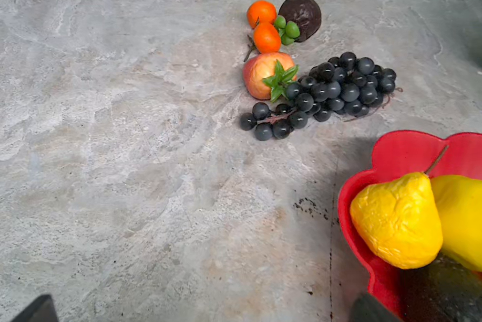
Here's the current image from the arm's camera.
Which object has less sideways clearance from the picture's right border, the dark avocado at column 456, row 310 or the red apple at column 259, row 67?
The dark avocado
A box must be placed so both the dark avocado and the red apple are to its right in the image. Which one should it sit just beside, the red apple or the dark avocado?
The red apple
Sliding a ruler held flat across the picture from its top edge downward, which of the red apple or the dark avocado does the ruler reach first?
The red apple
Does the dark avocado fall short of being as close to the camera as the red apple?
No
Does reaching the dark avocado with the camera take a longer move than reaching the red apple?
No
